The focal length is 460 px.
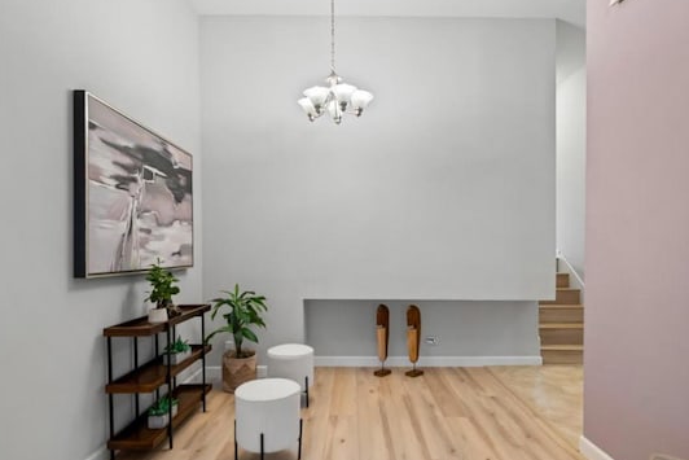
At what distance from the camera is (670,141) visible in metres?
2.09

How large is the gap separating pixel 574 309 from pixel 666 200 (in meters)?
3.46

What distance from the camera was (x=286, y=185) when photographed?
14.7 ft

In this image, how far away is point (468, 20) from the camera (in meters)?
4.51

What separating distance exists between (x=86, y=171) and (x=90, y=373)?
3.62ft

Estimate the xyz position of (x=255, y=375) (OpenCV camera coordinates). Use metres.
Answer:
(-0.80, 1.31, 4.14)

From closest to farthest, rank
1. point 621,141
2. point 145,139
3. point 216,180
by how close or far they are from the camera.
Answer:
point 621,141 → point 145,139 → point 216,180

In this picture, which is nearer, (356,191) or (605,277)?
(605,277)

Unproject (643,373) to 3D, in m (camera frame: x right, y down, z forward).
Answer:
(1.45, 0.70, 2.25)

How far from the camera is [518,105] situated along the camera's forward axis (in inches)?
178

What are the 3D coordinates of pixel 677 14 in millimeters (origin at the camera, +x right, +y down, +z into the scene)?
(1474, -951, 2044)

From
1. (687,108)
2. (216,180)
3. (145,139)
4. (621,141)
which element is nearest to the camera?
(687,108)

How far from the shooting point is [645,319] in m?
2.24

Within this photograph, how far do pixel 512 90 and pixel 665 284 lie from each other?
290cm

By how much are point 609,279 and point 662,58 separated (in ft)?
3.73

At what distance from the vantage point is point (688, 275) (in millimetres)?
1979

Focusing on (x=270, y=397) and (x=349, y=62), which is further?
(x=349, y=62)

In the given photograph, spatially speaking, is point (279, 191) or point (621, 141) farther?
point (279, 191)

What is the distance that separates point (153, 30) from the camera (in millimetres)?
3372

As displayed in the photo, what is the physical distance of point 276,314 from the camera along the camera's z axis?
14.6 feet

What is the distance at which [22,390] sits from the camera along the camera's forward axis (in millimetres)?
1995

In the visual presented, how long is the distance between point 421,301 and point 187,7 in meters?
3.62

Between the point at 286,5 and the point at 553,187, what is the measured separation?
3.09 m
